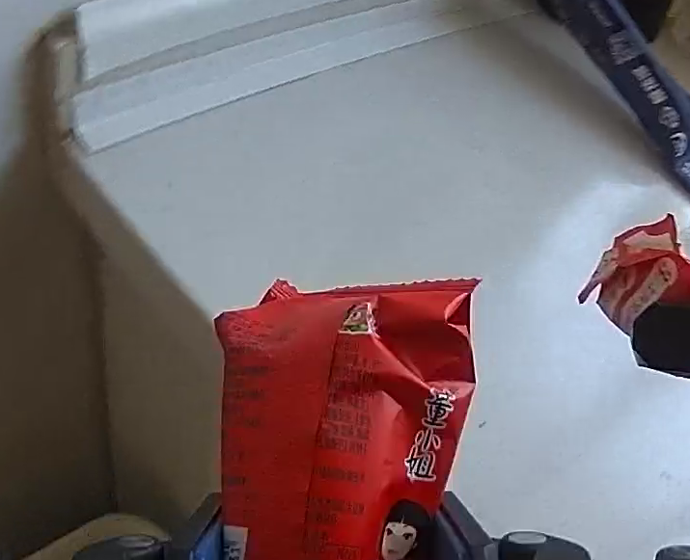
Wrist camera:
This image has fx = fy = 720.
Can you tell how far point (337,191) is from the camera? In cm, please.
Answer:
~33.9 cm
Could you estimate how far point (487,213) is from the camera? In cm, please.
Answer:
~35.6 cm
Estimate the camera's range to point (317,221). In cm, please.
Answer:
~32.4 cm
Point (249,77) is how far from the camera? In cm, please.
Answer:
~36.8 cm
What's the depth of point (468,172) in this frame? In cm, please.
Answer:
~37.3 cm
